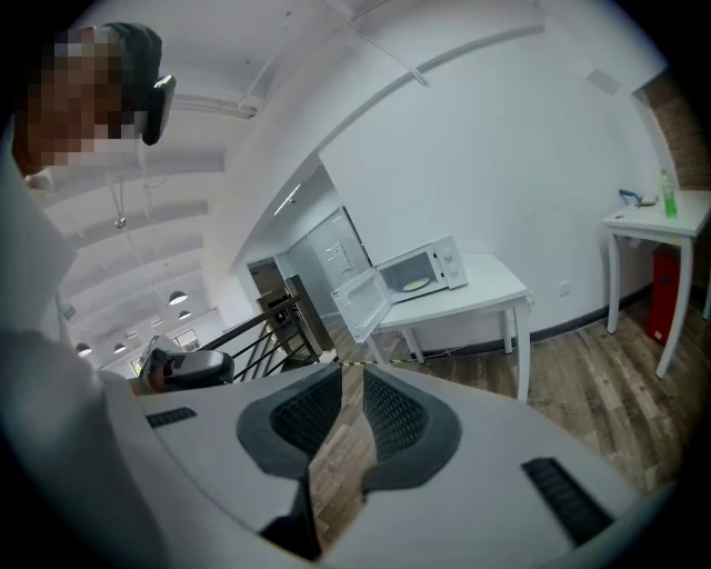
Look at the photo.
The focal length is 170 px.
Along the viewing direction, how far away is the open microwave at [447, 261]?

Approx. 734 millimetres.

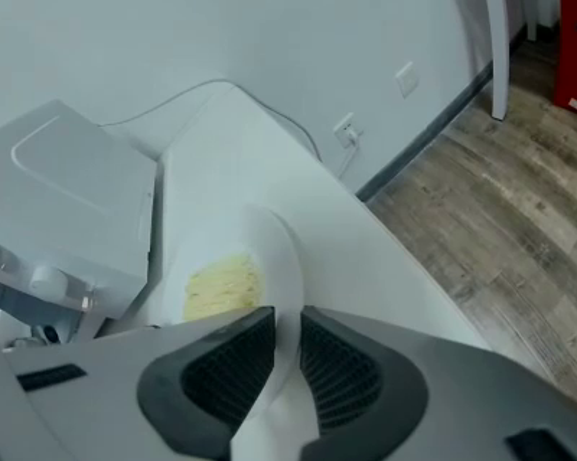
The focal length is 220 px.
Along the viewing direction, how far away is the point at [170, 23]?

Approx. 301 millimetres.

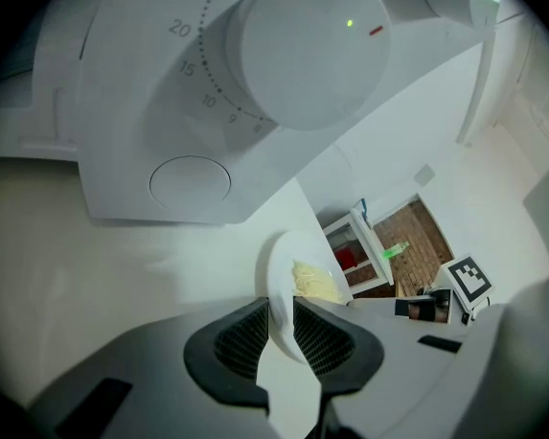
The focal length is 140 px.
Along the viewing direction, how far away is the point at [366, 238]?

Approx. 900 millimetres.

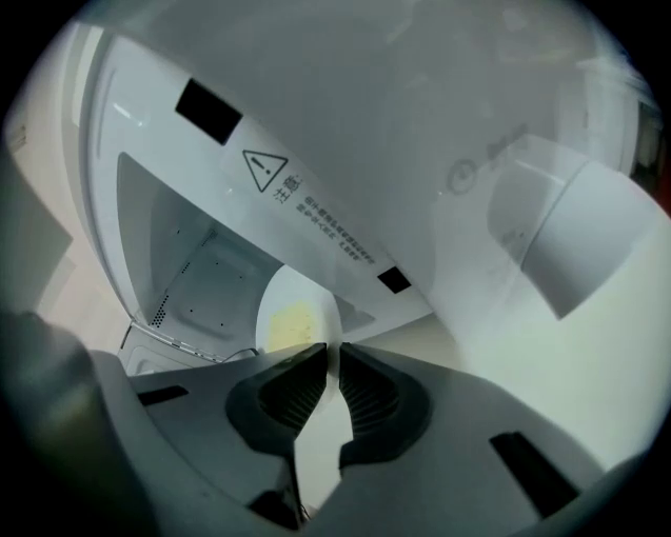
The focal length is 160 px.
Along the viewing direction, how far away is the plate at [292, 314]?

Approx. 147 millimetres.

